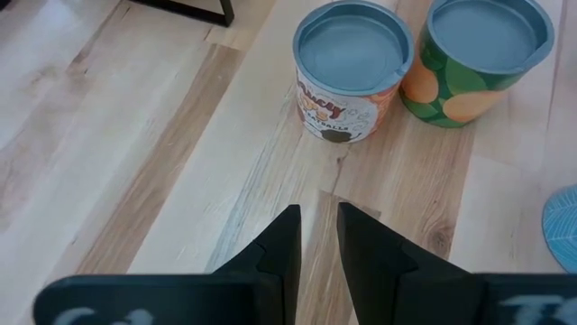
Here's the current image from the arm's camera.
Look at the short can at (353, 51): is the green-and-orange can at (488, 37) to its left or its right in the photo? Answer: Right.
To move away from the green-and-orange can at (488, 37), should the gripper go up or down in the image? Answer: Down.
